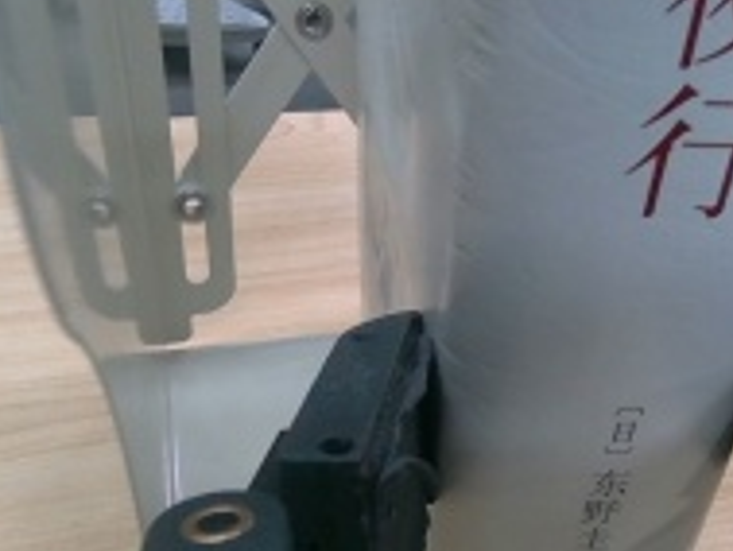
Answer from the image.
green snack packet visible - No
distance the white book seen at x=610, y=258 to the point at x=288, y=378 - 19.0 centimetres
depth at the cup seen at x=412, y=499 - Can't see any cup
